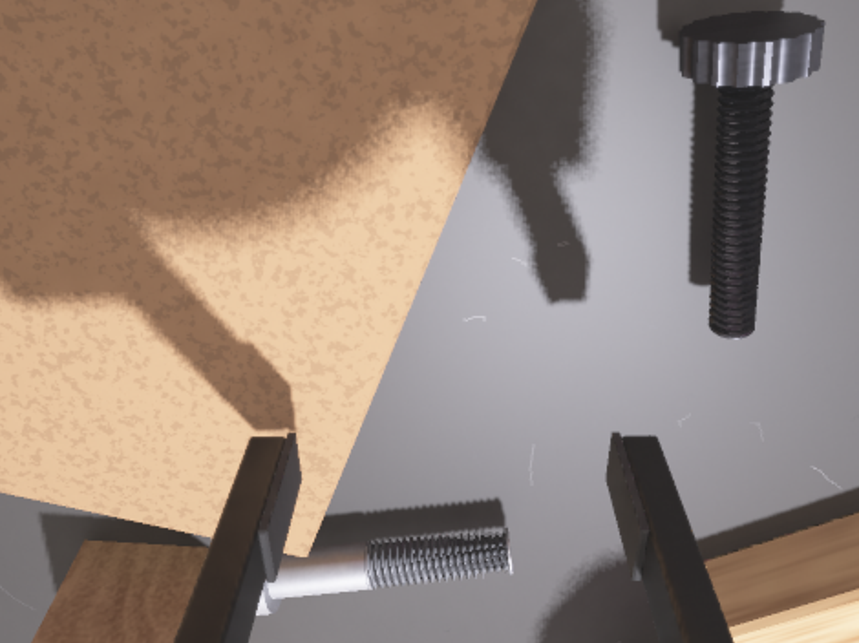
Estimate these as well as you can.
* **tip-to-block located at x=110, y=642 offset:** left 0.069 m / down 0.056 m / forward 0.006 m
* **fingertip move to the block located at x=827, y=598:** right 0.080 m / down 0.056 m / forward 0.015 m
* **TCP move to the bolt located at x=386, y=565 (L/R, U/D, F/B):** left 0.015 m / down 0.051 m / forward 0.020 m
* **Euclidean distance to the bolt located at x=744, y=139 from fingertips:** 0.066 m
